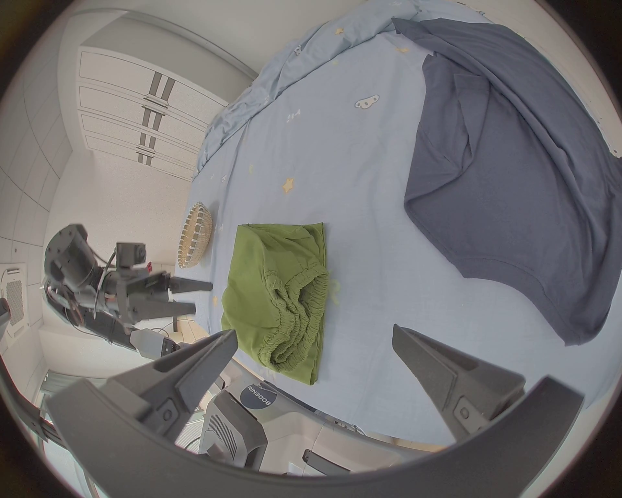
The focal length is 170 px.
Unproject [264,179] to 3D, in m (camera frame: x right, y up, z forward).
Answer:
(-0.121, 0.185, 0.416)

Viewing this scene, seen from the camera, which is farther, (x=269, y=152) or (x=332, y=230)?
(x=269, y=152)

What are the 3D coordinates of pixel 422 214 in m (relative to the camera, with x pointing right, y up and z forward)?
(0.136, 0.043, 0.179)

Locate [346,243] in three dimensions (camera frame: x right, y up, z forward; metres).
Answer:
(0.053, 0.009, 0.244)

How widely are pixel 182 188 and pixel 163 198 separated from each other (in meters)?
0.336

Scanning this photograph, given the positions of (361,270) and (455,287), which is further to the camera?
(361,270)

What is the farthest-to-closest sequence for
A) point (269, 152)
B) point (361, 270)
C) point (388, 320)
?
point (269, 152), point (361, 270), point (388, 320)

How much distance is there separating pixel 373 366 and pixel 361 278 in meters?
0.121

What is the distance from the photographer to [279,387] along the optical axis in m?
0.278

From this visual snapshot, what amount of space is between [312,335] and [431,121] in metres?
0.365

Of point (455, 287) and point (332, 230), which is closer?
point (455, 287)

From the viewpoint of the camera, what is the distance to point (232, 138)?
69.6 centimetres

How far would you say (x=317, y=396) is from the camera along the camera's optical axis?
227 millimetres

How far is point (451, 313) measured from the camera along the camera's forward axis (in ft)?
0.480

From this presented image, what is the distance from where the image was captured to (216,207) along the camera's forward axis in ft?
1.995

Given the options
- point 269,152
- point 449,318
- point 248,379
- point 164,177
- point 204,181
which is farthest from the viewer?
point 164,177

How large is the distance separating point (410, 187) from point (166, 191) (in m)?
2.955

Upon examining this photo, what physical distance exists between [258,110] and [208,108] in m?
0.927

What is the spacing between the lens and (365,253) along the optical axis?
0.735 ft

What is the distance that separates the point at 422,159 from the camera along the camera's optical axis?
18.2cm

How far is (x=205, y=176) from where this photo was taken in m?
0.873

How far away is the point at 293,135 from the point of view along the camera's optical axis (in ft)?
1.230

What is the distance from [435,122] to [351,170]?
0.505 feet
